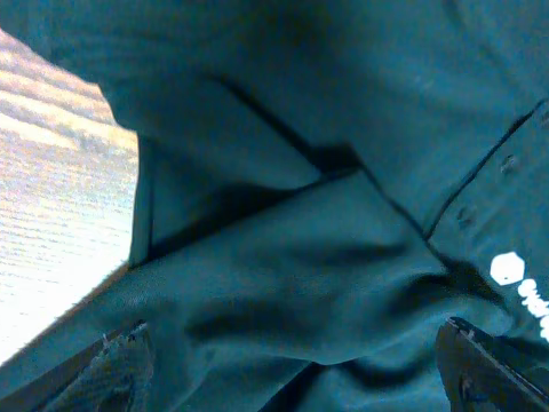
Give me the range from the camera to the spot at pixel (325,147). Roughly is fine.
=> 22 cm
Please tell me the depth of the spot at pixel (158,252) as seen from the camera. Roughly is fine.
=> 21 cm
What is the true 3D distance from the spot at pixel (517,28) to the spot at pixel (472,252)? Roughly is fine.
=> 15 cm
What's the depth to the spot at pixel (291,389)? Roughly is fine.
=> 23 cm
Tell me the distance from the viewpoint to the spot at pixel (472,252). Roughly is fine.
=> 23 cm
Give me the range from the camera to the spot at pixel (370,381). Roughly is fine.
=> 23 cm
